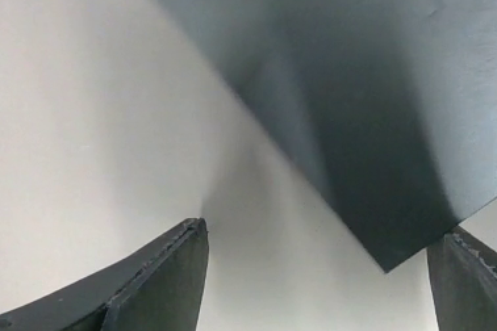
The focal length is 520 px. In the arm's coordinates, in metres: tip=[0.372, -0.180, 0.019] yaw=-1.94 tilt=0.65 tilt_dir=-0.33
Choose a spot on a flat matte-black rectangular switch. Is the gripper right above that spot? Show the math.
Flat matte-black rectangular switch: pixel (437, 21)
Spot straight below the gripper: (315, 226)
Error right in the picture ≈ 0.028 m
Error up in the picture ≈ 0.057 m
Picture right, in the arm's axes = (cos(yaw), sin(yaw)) = (cos(-1.94), sin(-1.94)) = (-0.361, -0.933)
Picture up, in the arm's axes = (-sin(yaw), cos(yaw)) = (0.933, -0.361)
Move = error right * picture right + error up * picture up = 0.028 * (-0.361, -0.933) + 0.057 * (0.933, -0.361) = (0.043, -0.047) m
Goal = tip + move = (0.372, -0.180) + (0.043, -0.047) = (0.415, -0.227) m
Length of the move = sqrt(0.043^2 + (-0.047)^2) = 0.064 m
Lined up (within 0.02 m)? 0.064 >= 0.02, so no
